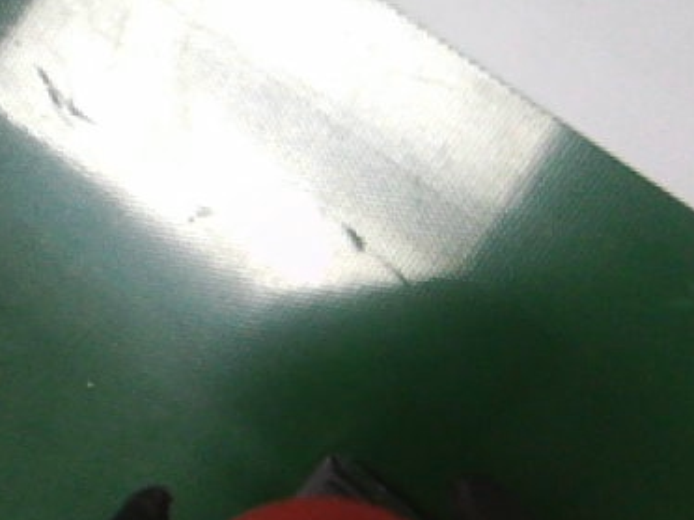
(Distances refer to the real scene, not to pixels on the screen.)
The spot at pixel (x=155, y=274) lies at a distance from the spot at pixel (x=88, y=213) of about 1.7 cm.
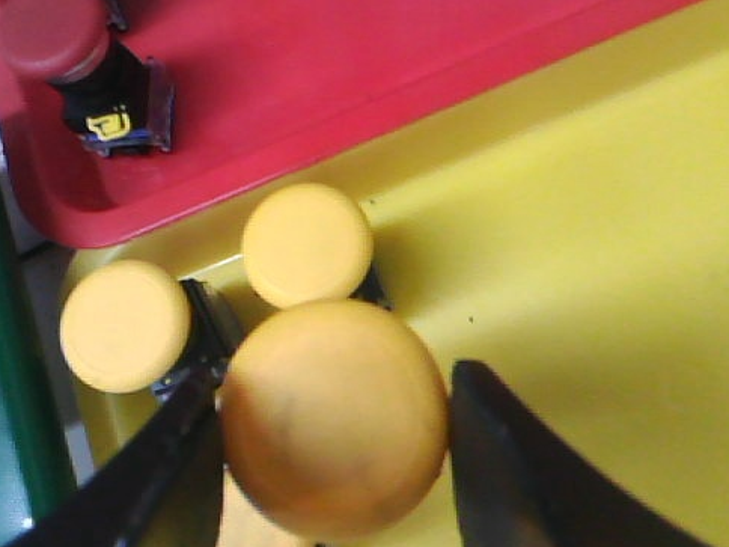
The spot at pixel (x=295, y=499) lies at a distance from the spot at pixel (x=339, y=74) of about 22.2 cm.
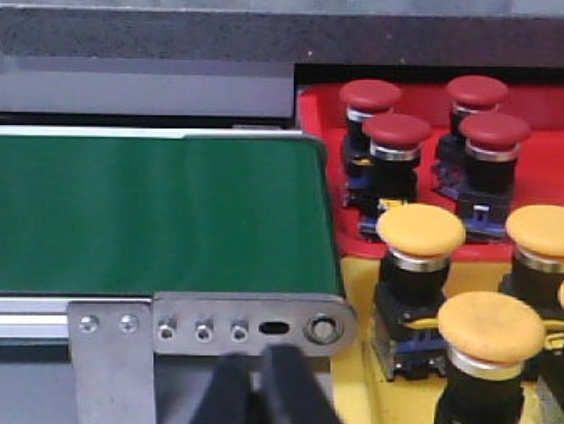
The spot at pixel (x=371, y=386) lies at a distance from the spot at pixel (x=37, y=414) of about 14.8 cm.
